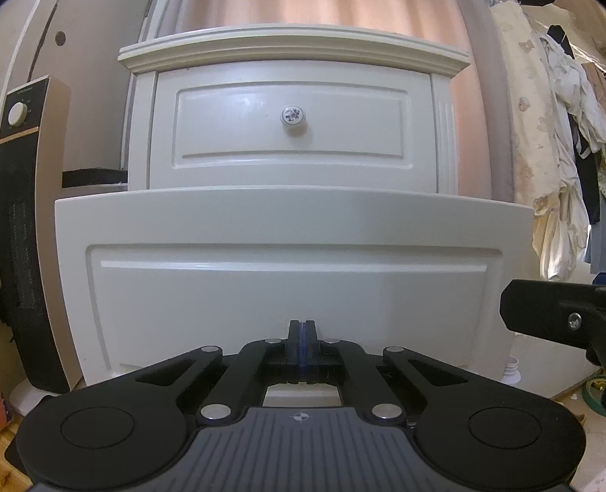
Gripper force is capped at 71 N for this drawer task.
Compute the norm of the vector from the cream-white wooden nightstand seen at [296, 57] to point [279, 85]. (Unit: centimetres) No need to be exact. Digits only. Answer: 5
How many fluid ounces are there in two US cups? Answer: There are 16 US fluid ounces in two US cups.
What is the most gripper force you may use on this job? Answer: You may use at most 71 N of gripper force.
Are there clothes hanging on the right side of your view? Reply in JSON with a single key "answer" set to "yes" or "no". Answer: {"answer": "yes"}
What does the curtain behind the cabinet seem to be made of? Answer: Fabric
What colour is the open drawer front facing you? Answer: White
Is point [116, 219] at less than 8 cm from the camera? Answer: No.
